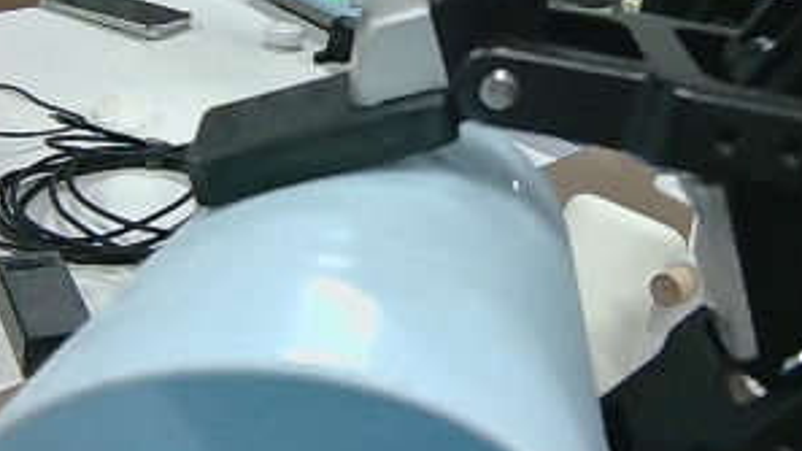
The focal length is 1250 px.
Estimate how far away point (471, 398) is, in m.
0.131
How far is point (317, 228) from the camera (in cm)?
15.6
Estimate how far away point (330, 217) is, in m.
0.160
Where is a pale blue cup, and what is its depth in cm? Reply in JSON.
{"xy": [355, 349], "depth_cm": 13.1}
